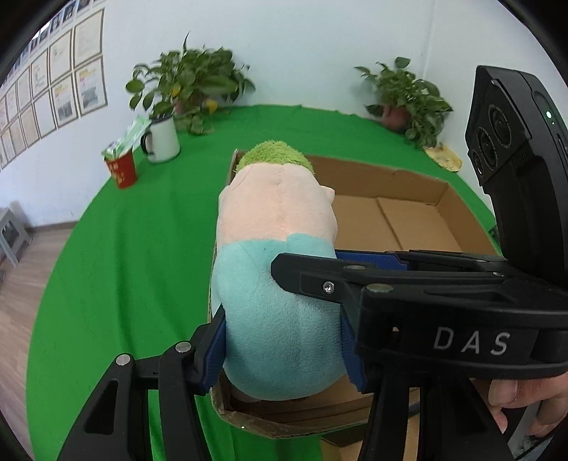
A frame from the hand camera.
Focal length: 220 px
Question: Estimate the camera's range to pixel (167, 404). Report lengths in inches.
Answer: 1.8in

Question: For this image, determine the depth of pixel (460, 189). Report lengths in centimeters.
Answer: 56.9cm

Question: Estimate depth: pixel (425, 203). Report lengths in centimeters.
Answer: 42.6cm

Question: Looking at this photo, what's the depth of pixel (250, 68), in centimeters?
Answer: 68.8cm

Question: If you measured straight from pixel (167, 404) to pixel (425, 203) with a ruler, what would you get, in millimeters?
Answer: 549mm

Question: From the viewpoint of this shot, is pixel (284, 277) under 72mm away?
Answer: no

